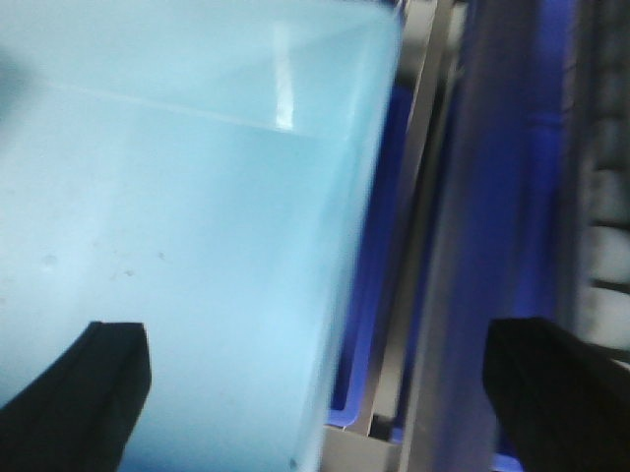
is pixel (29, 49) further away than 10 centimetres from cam yes
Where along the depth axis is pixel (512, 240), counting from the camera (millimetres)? approx. 246 millimetres
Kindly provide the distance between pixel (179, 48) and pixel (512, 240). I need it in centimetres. approx. 19 centimetres
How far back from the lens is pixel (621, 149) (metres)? approx. 0.30 metres
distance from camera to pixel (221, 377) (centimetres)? approx. 25 centimetres
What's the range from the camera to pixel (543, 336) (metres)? approx. 0.10 metres
